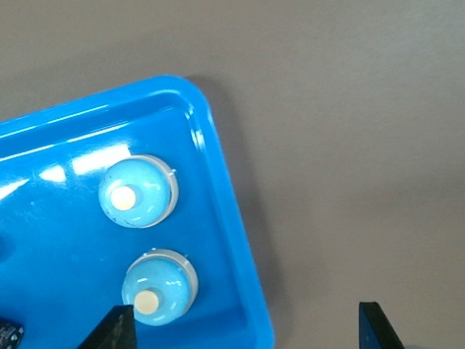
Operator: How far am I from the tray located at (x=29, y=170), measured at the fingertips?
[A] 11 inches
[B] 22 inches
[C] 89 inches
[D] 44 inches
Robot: [A]
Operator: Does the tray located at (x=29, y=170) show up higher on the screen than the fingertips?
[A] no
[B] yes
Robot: [B]
